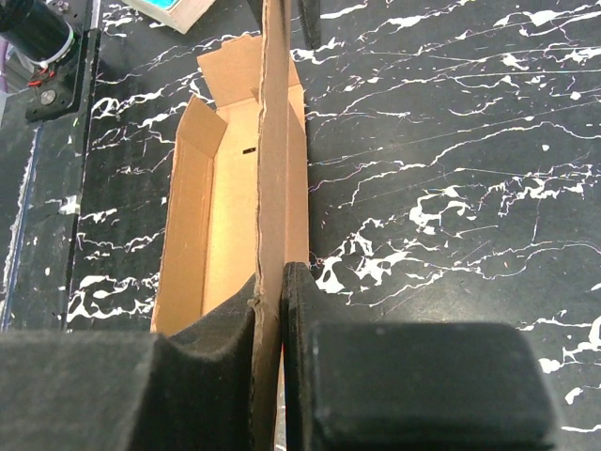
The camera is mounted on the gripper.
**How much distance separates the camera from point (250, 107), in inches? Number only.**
13.6

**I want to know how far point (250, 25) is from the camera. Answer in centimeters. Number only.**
38.9

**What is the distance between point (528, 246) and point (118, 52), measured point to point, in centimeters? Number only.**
46.9

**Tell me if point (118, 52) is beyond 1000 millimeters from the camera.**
no

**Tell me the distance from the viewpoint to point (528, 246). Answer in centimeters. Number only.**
24.8

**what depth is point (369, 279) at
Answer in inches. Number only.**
10.6

